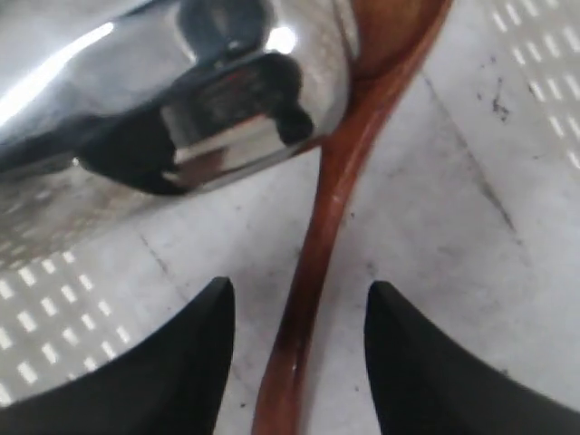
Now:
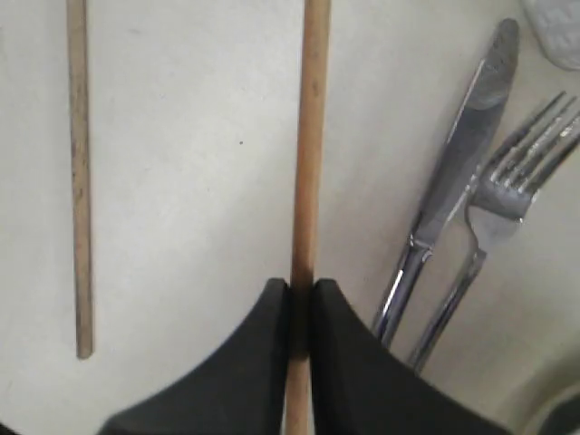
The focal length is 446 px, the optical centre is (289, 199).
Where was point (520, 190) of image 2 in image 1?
out of view
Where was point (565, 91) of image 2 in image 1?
out of view
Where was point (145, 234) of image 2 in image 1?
out of view
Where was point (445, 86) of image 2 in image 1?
out of view
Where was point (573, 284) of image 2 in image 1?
out of view
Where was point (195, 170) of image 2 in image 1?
out of view
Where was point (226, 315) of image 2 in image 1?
out of view
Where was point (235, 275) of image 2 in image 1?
out of view
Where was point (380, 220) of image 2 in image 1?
out of view
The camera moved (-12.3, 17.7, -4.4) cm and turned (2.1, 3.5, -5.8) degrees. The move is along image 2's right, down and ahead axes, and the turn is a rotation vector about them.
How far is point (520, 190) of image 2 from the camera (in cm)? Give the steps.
Match in image 1: out of view, so can't triangulate
Estimated depth ≈ 20.0 cm
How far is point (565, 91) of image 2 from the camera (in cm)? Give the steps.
Match in image 1: out of view, so can't triangulate
Estimated depth ≈ 19.1 cm
